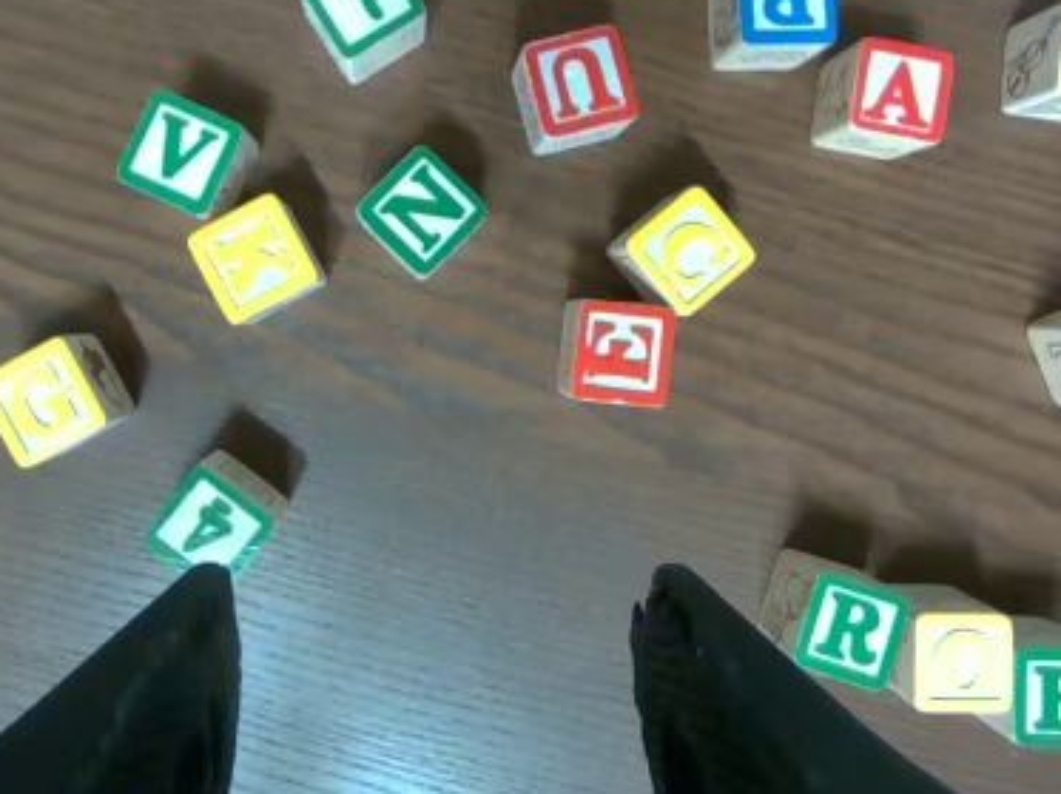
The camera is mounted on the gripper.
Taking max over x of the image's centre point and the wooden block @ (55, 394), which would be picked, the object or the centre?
the centre

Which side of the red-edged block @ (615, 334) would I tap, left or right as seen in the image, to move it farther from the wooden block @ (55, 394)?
left

